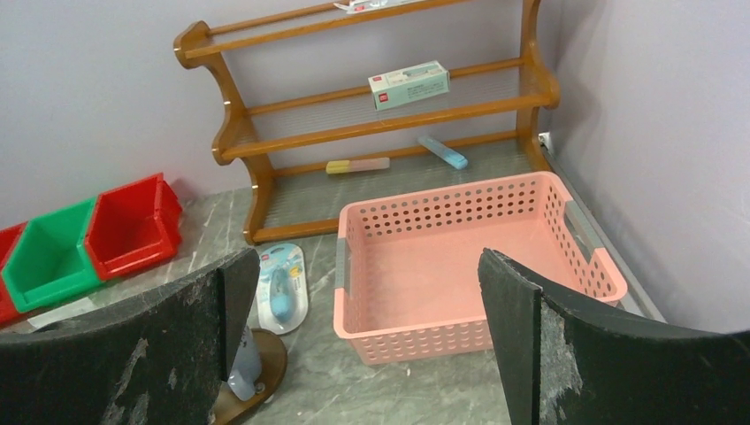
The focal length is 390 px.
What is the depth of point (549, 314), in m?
0.09
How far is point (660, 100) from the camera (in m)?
0.41
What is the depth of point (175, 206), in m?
0.71
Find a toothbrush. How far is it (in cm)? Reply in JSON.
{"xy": [448, 155], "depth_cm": 66.4}
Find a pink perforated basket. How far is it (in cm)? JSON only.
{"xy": [415, 236], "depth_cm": 57.4}
